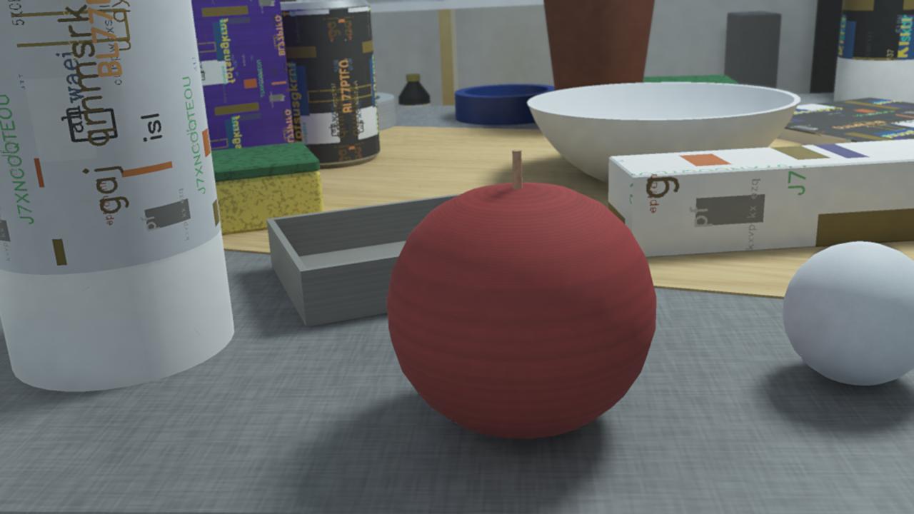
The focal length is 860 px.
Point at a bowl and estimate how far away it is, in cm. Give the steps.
Location: (663, 135)
Edge pixels: (548, 139), (792, 115)
Size in pixels = sqrt((792 - 548)**2 + (139 - 115)**2) = 245 px
True size ~ 13.3 cm
Distance = focal length * true size / size in pixels = 860 * 13.3 / 245 = 46.7 cm
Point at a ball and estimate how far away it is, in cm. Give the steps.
Location: (853, 313)
Edge pixels: (848, 243), (848, 383)
Size in pixels = 383 - 243 = 140 px
True size ~ 4.1 cm
Distance = focal length * true size / size in pixels = 860 * 4.1 / 140 = 25.2 cm
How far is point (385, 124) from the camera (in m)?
0.735
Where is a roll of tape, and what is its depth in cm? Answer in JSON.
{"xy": [498, 105], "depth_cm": 73.2}
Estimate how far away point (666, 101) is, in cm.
57.9
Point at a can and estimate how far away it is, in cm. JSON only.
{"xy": [332, 80], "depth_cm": 56.7}
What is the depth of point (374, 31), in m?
4.279
